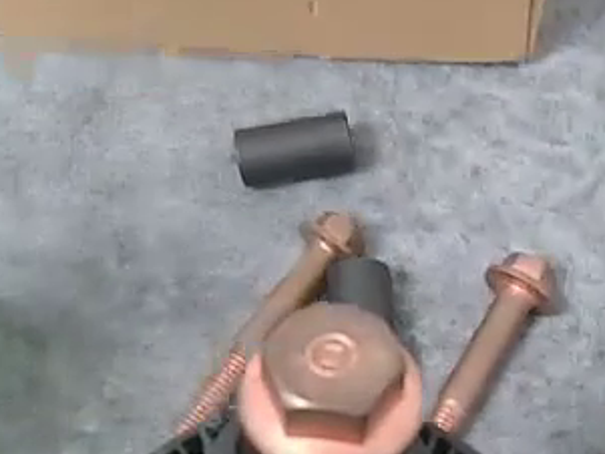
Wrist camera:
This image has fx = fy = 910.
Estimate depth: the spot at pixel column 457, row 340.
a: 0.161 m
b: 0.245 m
b
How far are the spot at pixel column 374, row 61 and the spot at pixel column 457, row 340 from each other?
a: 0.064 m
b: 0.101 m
b
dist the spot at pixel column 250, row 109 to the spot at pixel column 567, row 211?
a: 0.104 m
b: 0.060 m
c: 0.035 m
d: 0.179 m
a
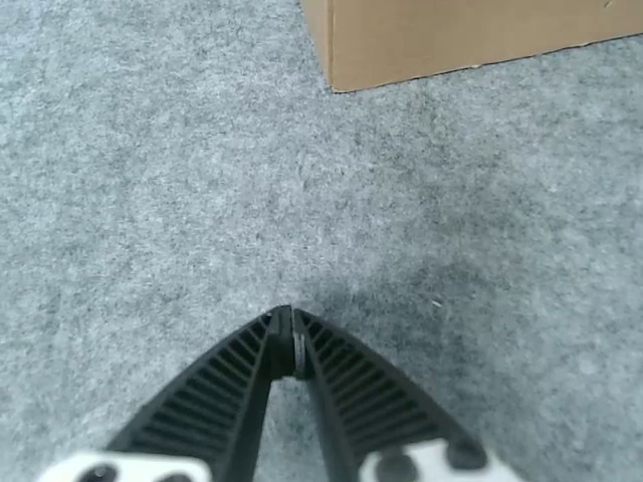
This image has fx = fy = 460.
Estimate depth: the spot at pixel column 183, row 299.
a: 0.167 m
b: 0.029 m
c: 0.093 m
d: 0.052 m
a
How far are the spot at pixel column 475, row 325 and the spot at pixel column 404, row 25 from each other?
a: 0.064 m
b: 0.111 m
b
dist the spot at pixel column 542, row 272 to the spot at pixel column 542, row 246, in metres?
0.010 m
